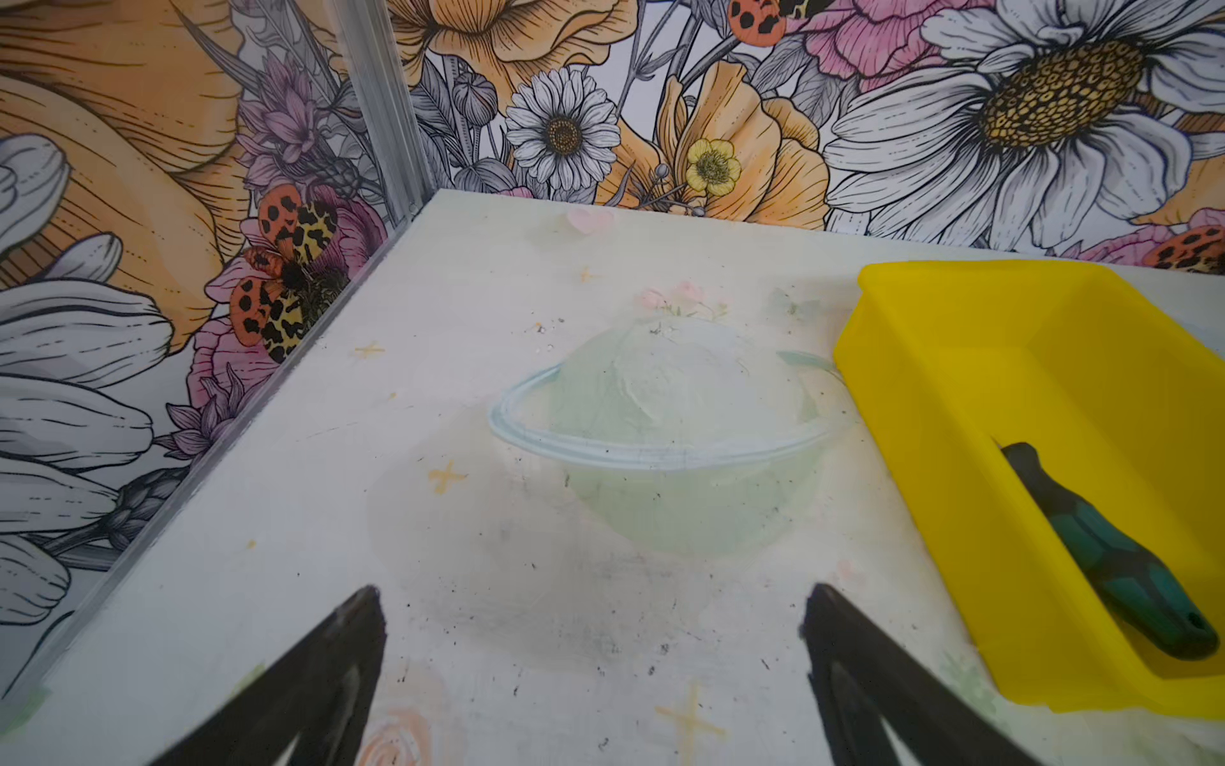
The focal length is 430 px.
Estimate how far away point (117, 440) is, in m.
0.28
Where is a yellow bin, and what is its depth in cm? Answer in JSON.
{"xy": [1005, 352], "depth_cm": 34.3}
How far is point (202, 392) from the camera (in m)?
0.33
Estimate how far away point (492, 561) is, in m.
0.24
